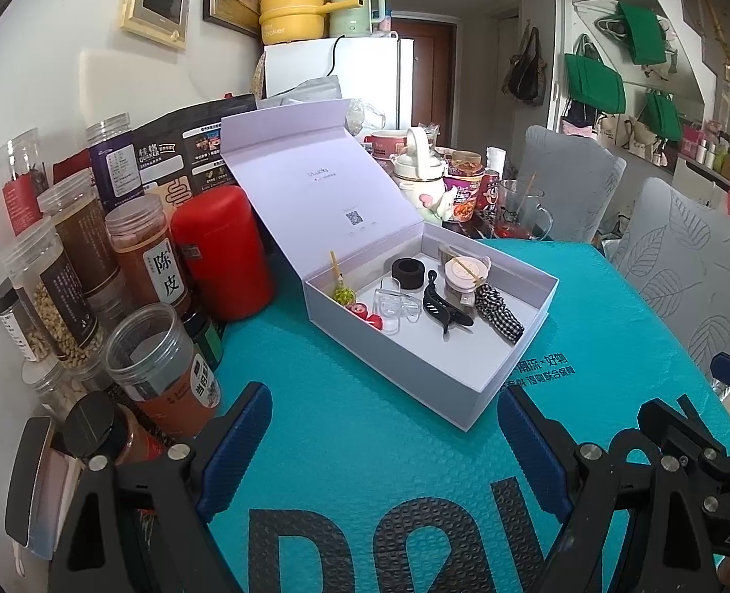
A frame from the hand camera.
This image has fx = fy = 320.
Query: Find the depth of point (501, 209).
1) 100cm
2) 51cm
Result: 2) 51cm
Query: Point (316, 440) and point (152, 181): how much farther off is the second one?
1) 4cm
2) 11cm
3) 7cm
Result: 3) 7cm
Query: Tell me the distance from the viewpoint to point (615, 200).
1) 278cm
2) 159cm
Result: 2) 159cm
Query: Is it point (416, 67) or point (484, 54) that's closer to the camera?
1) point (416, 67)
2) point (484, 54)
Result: 2) point (484, 54)
